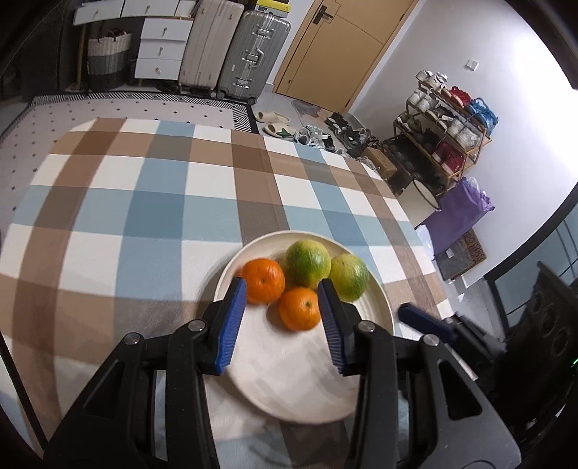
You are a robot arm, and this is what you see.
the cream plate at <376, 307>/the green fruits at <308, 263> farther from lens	The cream plate.
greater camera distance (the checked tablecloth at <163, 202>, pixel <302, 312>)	The checked tablecloth at <163, 202>.
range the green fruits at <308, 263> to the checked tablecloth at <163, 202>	175 mm.
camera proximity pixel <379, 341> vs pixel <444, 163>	Pixel <379, 341>.
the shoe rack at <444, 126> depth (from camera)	1077 mm.
